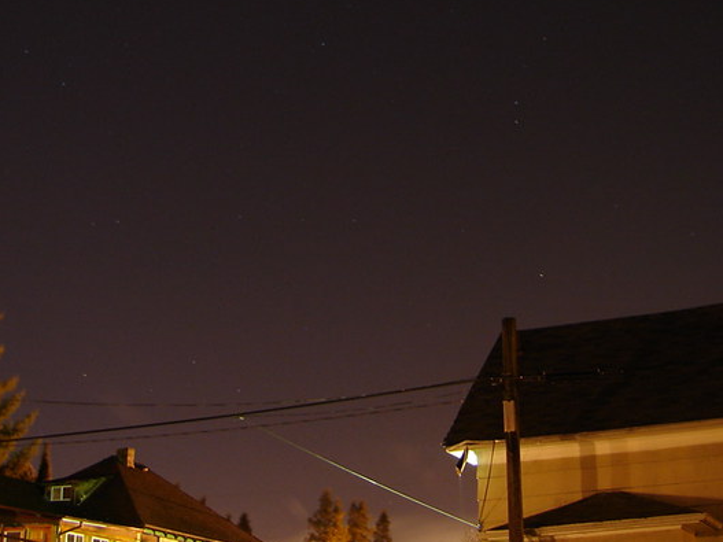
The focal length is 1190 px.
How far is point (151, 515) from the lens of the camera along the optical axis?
42.8 meters

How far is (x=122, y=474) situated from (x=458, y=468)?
2159 centimetres

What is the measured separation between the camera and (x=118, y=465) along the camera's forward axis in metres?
46.4

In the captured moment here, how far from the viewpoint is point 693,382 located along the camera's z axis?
2493cm

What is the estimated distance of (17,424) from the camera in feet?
185

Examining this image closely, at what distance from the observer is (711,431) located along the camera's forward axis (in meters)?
23.5

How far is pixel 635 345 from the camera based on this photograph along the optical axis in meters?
27.6

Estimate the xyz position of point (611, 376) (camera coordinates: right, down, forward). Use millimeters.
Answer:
(5423, 2288, 26267)

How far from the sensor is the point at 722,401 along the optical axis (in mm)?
23806

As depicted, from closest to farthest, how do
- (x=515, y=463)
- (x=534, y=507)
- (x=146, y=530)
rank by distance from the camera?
(x=515, y=463), (x=534, y=507), (x=146, y=530)

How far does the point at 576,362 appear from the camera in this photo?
27510mm

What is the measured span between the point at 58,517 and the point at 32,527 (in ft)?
4.57

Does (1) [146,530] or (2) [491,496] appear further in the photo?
(1) [146,530]

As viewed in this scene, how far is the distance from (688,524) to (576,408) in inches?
165

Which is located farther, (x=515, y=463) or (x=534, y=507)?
(x=534, y=507)

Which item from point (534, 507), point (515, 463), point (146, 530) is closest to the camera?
point (515, 463)

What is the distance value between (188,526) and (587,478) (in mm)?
23559

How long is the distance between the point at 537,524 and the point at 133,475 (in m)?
26.3

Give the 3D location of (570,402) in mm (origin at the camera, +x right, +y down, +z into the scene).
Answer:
(4416, 2784, 25620)

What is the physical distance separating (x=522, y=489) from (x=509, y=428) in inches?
85.4

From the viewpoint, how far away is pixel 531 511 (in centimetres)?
2448

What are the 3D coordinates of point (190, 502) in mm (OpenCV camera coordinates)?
(-6925, 9343, 48499)

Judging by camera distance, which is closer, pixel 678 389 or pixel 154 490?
pixel 678 389
